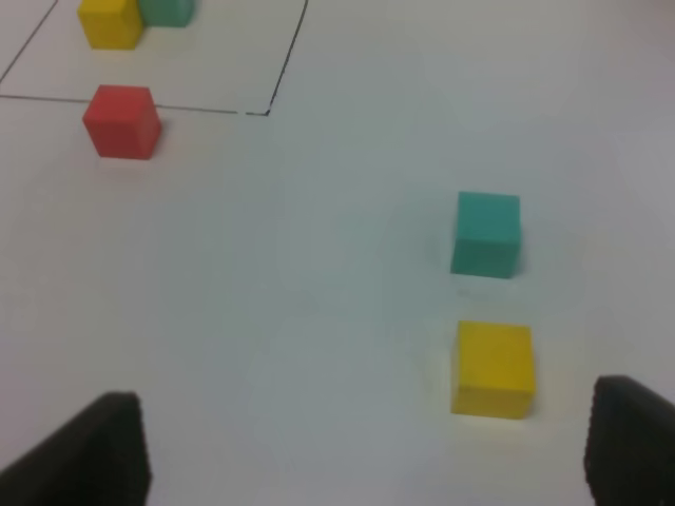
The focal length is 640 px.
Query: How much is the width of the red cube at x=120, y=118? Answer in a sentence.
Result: That'd be about 5.7 centimetres.
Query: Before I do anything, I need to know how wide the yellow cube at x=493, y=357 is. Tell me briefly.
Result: Approximately 4.3 centimetres.
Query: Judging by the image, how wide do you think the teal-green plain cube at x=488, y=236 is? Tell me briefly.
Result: Probably around 3.9 centimetres.
